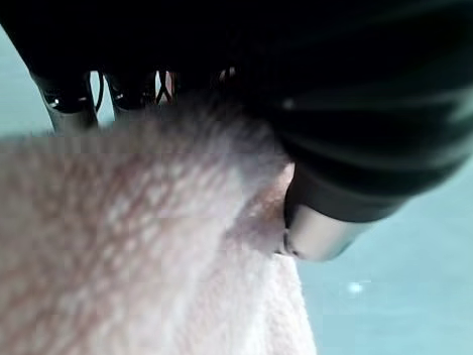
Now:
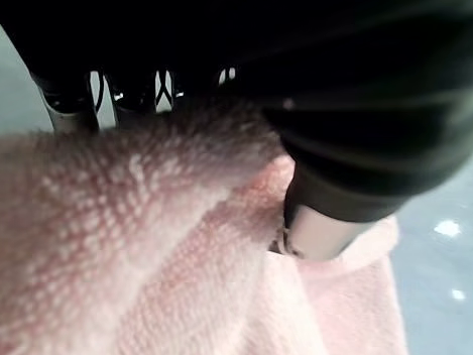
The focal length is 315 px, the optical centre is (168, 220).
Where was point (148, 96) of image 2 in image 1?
on the gripper
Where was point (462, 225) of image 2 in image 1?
hidden
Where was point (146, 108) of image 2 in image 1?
on the gripper
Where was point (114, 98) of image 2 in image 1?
on the gripper
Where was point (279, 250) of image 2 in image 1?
on the gripper
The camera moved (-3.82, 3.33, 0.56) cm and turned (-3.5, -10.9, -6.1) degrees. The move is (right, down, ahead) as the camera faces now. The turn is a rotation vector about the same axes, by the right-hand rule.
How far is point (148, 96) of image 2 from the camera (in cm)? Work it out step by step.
Same point in image 1: it moves with the camera, so can't triangulate
Depth by eye: about 11.0 cm
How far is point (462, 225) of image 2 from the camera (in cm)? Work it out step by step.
Same point in image 1: hidden, so can't triangulate
Depth by eye: about 32.0 cm
